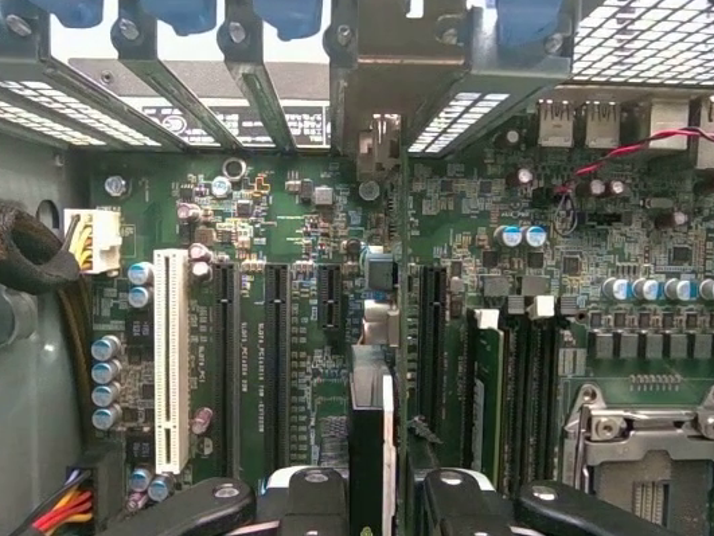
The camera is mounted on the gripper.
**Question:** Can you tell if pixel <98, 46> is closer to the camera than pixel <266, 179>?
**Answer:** yes

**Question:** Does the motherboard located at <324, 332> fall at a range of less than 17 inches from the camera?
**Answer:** yes

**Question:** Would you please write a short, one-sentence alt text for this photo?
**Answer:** A view inside an open computer case, showing a green circuit board with slots, capacitors and cables.

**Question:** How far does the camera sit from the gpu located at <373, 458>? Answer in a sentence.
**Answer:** The range from the camera to the gpu located at <373, 458> is 4.6 inches.

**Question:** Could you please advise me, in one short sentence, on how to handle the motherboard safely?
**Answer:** Please switch off and unplug the power, ground yourself against static, and avoid touching the exposed components.

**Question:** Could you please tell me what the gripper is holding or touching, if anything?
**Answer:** An upright card, seen edge-on

